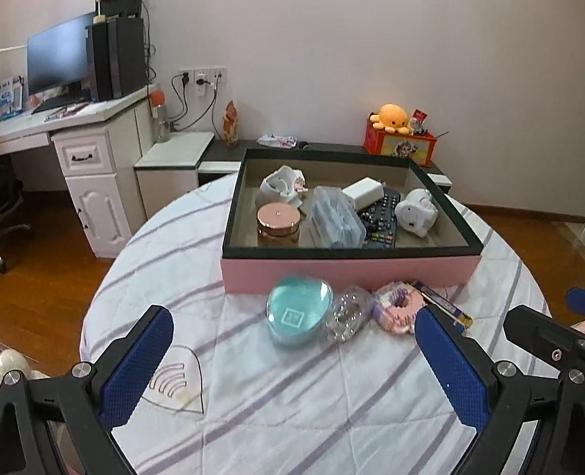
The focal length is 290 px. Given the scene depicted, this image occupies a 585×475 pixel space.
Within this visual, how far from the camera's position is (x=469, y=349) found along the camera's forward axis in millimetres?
76

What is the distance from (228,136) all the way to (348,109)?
2.056ft

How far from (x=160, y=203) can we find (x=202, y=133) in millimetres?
443

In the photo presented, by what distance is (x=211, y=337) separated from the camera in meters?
0.241

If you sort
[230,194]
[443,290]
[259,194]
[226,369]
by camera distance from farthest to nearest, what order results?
[230,194]
[259,194]
[443,290]
[226,369]

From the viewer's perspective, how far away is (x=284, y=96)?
4.373 feet

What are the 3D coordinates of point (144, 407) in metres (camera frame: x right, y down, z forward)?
(-0.116, 0.136, 0.180)

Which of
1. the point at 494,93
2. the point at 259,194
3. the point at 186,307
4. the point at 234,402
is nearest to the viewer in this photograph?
the point at 234,402

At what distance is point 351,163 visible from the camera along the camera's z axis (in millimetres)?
456

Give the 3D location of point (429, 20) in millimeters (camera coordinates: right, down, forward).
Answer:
(708, -1101, 1054)

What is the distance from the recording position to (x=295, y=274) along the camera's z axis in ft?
0.899

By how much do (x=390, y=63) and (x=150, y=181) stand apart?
1300mm

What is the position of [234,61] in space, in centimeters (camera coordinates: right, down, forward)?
(-28.2, -85.0, 120.5)

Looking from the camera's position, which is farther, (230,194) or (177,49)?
(177,49)

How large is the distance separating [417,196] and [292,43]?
1189 millimetres

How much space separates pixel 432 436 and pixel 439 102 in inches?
64.50

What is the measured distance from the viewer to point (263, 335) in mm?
248

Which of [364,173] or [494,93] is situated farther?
[494,93]

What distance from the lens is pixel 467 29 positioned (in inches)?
41.64

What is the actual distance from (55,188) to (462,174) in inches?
110.67

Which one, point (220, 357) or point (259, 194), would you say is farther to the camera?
point (259, 194)

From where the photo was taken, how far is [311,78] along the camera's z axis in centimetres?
127.8

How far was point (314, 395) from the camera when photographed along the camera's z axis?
0.206 meters
